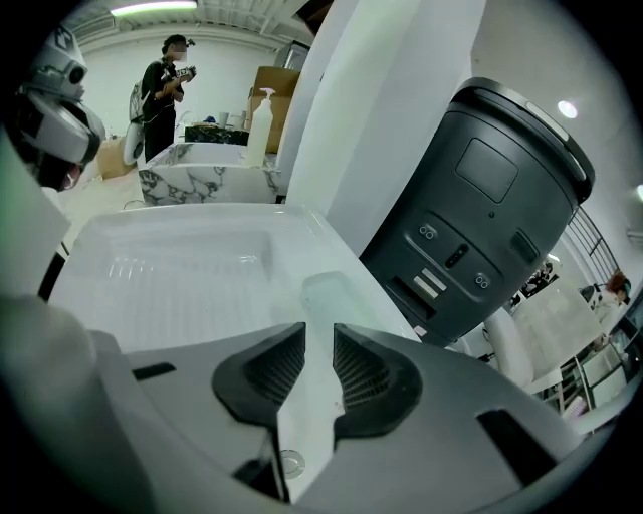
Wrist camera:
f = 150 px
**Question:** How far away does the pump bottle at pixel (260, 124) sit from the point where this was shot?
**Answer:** Roughly 408 millimetres from the viewpoint.

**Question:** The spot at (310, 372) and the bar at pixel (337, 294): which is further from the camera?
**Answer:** The bar at pixel (337, 294) is more distant.

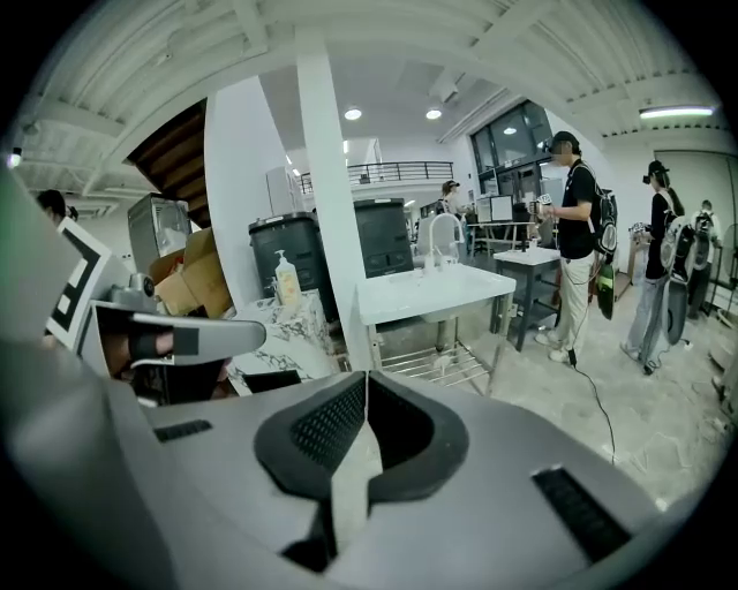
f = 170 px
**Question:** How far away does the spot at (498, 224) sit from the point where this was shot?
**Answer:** Roughly 2481 millimetres from the viewpoint.

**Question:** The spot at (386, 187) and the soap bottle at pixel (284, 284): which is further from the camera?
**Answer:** The spot at (386, 187) is more distant.

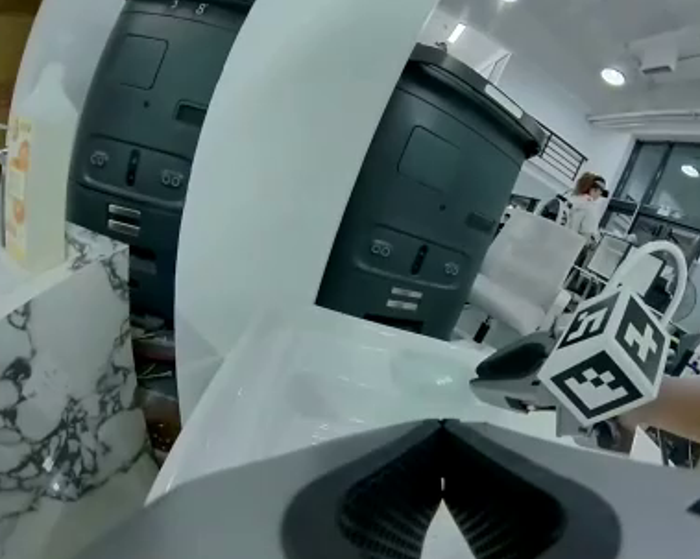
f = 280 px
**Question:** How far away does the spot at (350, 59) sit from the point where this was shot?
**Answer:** Roughly 302 millimetres from the viewpoint.

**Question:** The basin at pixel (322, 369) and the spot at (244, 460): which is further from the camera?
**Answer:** The basin at pixel (322, 369) is more distant.

